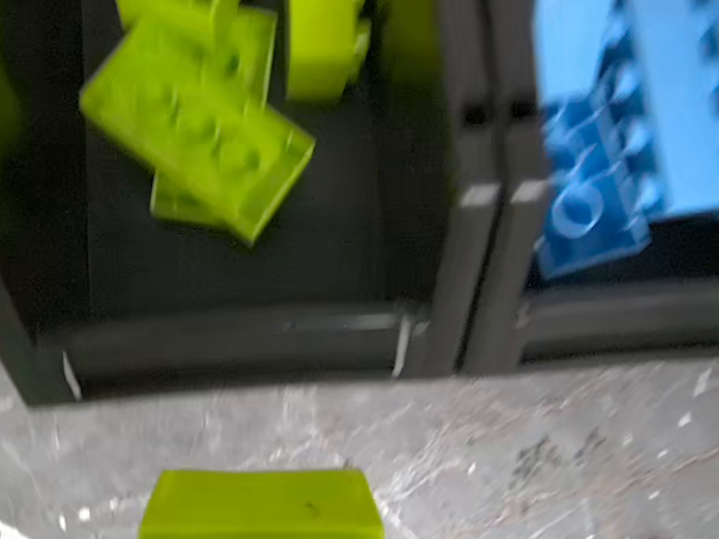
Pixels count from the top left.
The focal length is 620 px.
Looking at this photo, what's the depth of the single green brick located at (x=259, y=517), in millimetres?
Roughly 81 mm.
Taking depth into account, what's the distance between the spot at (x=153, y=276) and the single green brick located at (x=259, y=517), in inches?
About 5.2 in apart.
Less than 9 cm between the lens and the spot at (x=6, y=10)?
No
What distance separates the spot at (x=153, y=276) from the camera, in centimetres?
19.8 cm, roughly.
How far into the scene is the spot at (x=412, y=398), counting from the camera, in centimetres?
21.1 cm.
